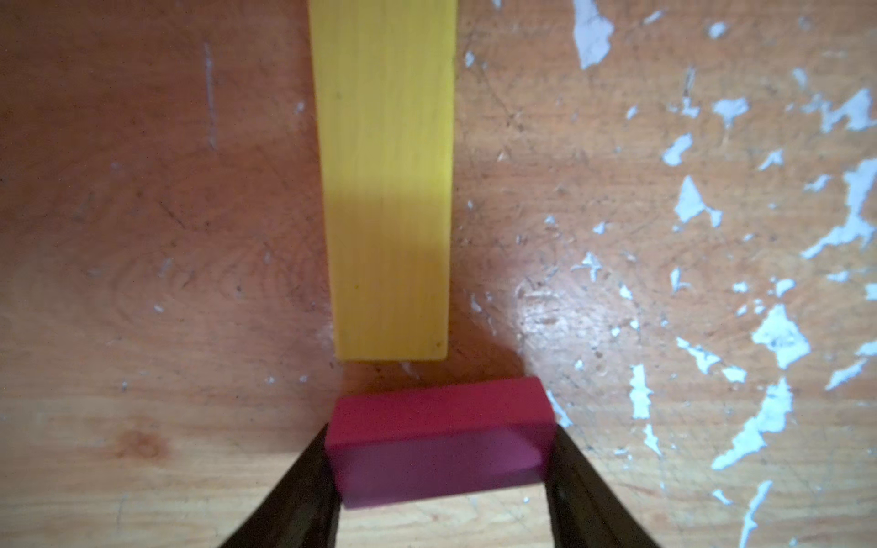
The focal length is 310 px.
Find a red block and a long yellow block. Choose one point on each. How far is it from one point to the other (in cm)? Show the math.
Red block: at (464, 438), depth ≈ 7.9 cm
Long yellow block: at (382, 44), depth ≈ 6.2 cm
Difference in the image plane ≈ 8.5 cm
Depth difference = 7.9 − 6.2 = 1.7 cm
Straight-line distance = √(difference in the image plane² + depth difference²) = √(8.5² + 1.7²) = 8.7 cm
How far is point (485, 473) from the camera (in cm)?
8.4
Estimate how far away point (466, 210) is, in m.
0.083
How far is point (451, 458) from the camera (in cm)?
8.1
